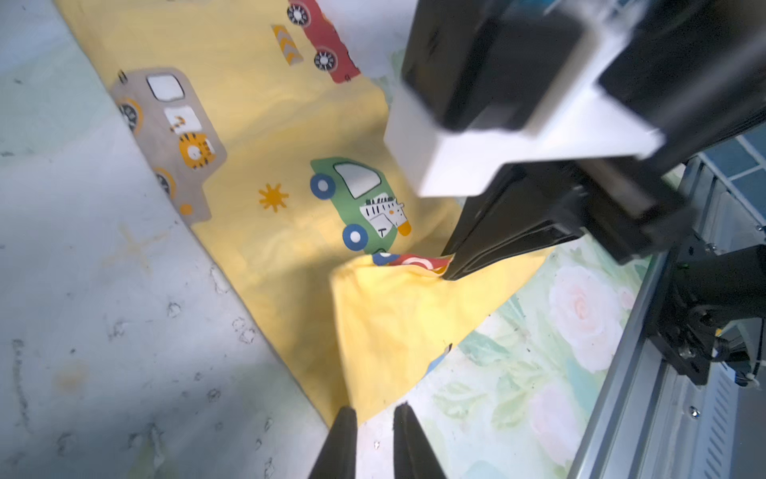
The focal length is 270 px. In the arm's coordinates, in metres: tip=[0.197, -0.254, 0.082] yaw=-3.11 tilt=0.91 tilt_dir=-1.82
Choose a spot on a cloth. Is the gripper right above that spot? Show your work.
Cloth: at (253, 112)
Where the gripper would land: (335, 396)
Error right in the picture: about -0.070 m
Error up in the picture: about 0.171 m
Picture right, in the arm's axes = (cos(yaw), sin(yaw)) = (cos(-3.11), sin(-3.11)) = (-1.000, -0.032)
Picture up, in the arm's axes = (-sin(yaw), cos(yaw)) = (0.032, -1.000)
Move = error right * picture right + error up * picture up = -0.070 * (-1.000, -0.032) + 0.171 * (0.032, -1.000) = (0.075, -0.169) m
New position = tip + move = (0.197, -0.254) + (0.075, -0.169) = (0.272, -0.423) m
Distance to move = sqrt(0.075^2 + (-0.169)^2) = 0.185 m
Lined up (within 0.02 m)? 0.185 >= 0.02, so no
